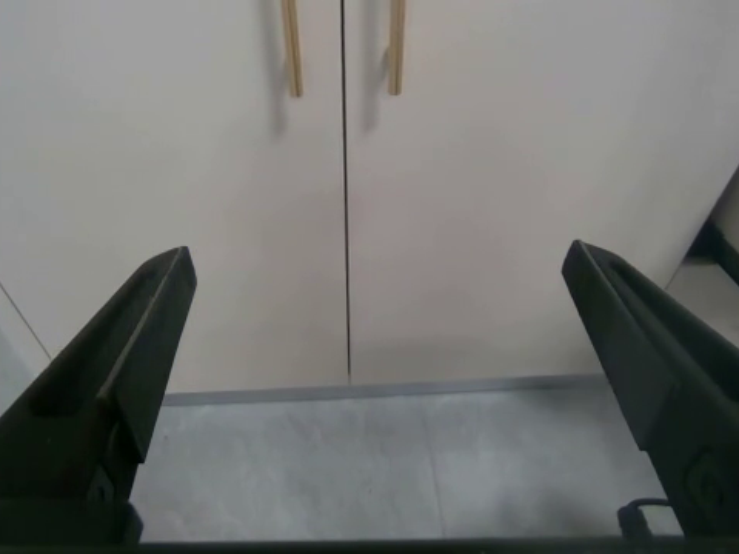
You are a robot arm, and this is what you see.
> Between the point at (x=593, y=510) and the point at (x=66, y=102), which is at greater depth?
point at (x=593, y=510)
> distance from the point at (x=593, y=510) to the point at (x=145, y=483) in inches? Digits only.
25.1
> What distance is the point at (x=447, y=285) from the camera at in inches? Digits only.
23.6
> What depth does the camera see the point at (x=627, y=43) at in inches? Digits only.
16.7
